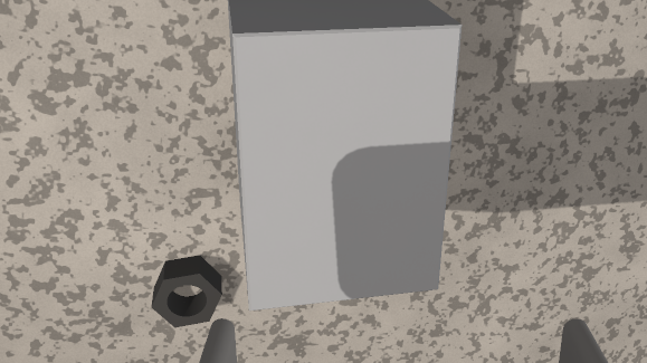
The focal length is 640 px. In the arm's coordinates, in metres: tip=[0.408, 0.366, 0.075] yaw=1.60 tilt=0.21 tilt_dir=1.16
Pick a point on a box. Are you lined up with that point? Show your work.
Box: at (341, 136)
Where the gripper would land: (337, 190)
Offset right in the picture ≈ 0.002 m
Offset up in the picture ≈ 0.018 m
Picture right, in the arm's axes = (cos(yaw), sin(yaw)) = (cos(1.60), sin(1.60)) = (-0.029, 1.000)
Picture up, in the arm's axes = (-sin(yaw), cos(yaw)) = (-1.000, -0.029)
Move = offset right × picture right + offset up × picture up = 0.002 × (-0.029, 1.000) + 0.018 × (-1.000, -0.029) = (-0.018, 0.001) m
Target = tip + move = (0.408, 0.366) + (-0.018, 0.001) = (0.390, 0.367) m
Length of the move = √((-0.018)² + 0.001²) = 0.018 m
Lined up (within 0.02 m)? 0.018 < 0.02, so yes
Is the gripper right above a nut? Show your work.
Nut: at (187, 305)
Where the gripper would land: (337, 190)
Offset right in the picture ≈ -0.056 m
Offset up in the picture ≈ -0.088 m
Picture right, in the arm's axes = (cos(yaw), sin(yaw)) = (cos(1.60), sin(1.60)) = (-0.029, 1.000)
Picture up, in the arm's axes = (-sin(yaw), cos(yaw)) = (-1.000, -0.029)
Move = offset right × picture right + offset up × picture up = -0.056 × (-0.029, 1.000) + (-0.088) × (-1.000, -0.029) = (0.090, -0.053) m
Target = tip + move = (0.408, 0.366) + (0.090, -0.053) = (0.498, 0.313) m
Length of the move = √(0.090² + (-0.053)²) = 0.104 m
Lined up (within 0.02 m)? 0.104 ≥ 0.02, so no
